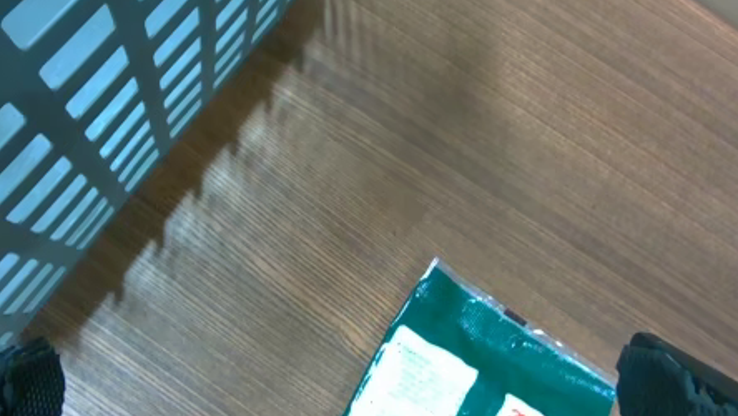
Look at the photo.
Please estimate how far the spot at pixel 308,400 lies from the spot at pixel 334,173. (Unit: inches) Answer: About 5.4 in apart.
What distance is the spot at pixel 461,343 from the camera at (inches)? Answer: It's about 12.7 in away.
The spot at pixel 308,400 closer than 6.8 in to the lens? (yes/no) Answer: no
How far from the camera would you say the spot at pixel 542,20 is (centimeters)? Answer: The camera is 40.8 cm from the spot at pixel 542,20.
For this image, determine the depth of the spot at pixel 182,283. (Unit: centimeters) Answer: About 31.3 cm from the camera.
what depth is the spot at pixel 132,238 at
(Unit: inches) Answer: The depth is 12.4 in.
